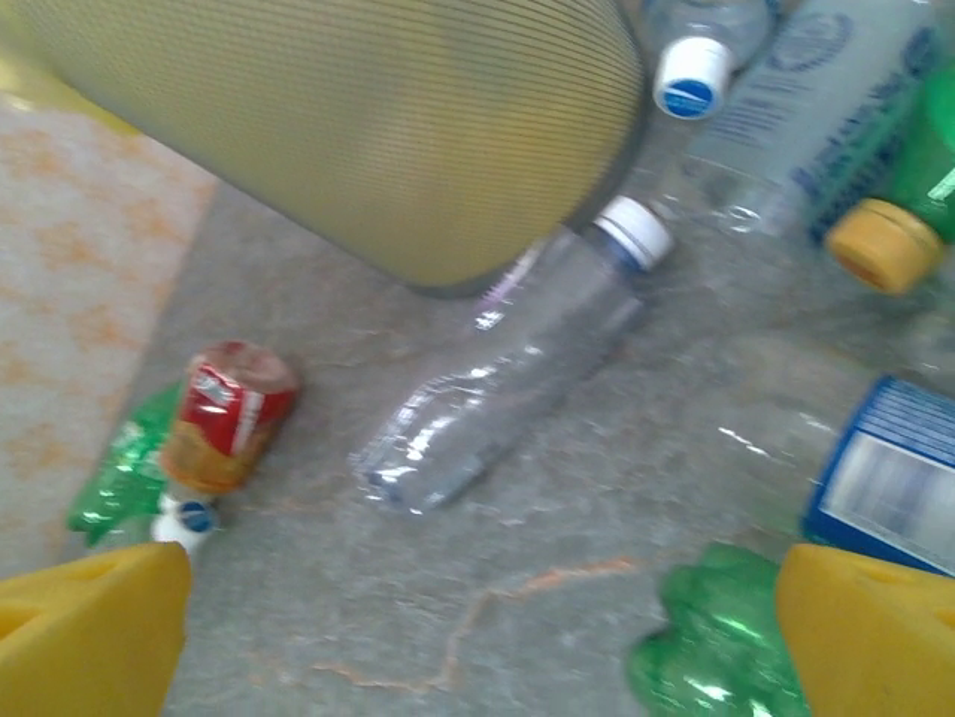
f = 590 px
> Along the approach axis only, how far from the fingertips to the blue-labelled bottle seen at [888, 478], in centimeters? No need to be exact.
5 centimeters forward.
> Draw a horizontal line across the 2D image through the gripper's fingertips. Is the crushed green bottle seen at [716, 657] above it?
No.
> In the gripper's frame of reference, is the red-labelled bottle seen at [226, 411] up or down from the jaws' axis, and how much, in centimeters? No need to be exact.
The gripper's vertical error to the red-labelled bottle seen at [226, 411], expressed in its own frame, is 12 centimeters down.
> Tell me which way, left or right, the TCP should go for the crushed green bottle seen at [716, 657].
Right, judging by the image.
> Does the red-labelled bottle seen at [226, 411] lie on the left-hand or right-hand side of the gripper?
Confirmed: left.
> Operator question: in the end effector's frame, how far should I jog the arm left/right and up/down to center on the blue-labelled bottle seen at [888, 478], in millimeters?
The sideways and vertical offset from the gripper's axis to the blue-labelled bottle seen at [888, 478] is 103 millimeters to the right and 21 millimeters down.
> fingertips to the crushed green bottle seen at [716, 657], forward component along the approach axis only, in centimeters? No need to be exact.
4 centimeters in the pointing direction.
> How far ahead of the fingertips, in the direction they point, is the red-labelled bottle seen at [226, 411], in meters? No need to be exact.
That'd be 0.25 meters.
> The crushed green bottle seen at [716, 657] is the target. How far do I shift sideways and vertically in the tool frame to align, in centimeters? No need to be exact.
Aligning the claw with the crushed green bottle seen at [716, 657] in gripper coordinates takes 7 centimeters to the right and 8 centimeters down.
